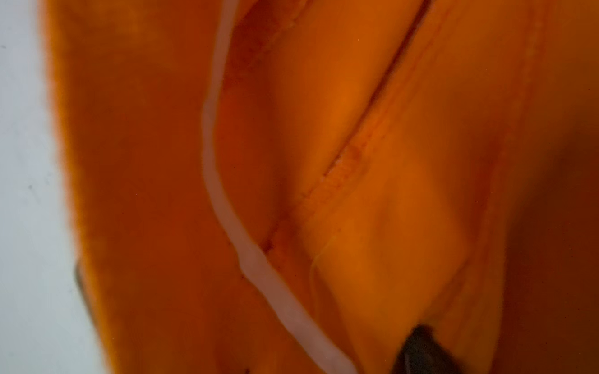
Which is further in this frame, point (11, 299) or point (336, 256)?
point (11, 299)

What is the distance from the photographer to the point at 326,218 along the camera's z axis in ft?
0.288

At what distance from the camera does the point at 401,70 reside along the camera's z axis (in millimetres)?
78

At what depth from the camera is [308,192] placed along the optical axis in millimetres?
88

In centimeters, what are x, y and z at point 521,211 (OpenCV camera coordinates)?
(6.1, 0.6, 8.3)

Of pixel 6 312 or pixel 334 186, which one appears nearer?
pixel 334 186

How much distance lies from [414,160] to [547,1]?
0.048 meters

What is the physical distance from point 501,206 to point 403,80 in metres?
0.042

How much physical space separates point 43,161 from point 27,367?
0.070m

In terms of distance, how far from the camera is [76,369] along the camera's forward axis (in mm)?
111

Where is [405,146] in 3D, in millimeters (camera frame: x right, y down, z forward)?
(28, -10, 81)

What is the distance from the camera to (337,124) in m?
0.081

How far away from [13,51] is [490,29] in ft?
0.508

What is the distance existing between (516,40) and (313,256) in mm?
75

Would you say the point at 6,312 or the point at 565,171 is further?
the point at 6,312

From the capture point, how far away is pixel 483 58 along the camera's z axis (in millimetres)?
77

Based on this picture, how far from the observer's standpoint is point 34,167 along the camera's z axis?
10.9 cm

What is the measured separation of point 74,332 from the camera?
11.0 centimetres

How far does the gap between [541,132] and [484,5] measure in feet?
0.112

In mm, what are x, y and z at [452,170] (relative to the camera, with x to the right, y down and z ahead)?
(41, -4, 81)

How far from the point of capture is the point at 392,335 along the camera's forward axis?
79 millimetres
